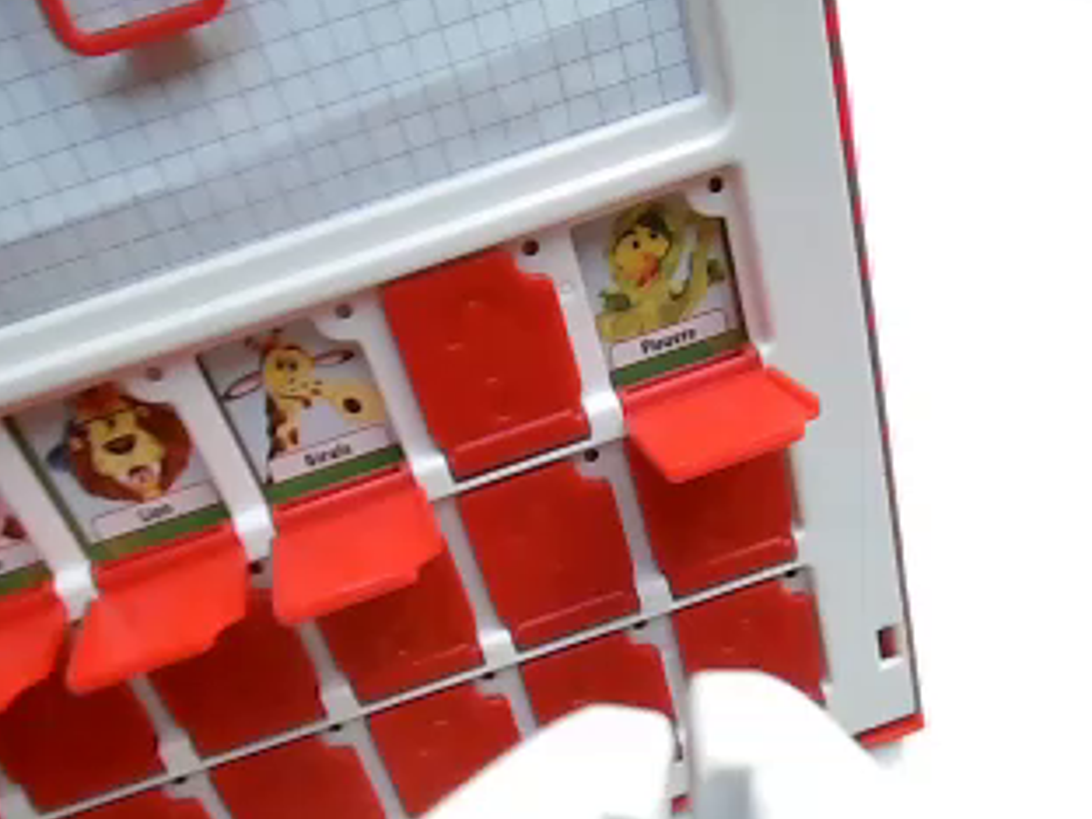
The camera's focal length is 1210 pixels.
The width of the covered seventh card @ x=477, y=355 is 1 inch.
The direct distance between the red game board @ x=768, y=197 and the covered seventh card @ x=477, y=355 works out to 2 inches.
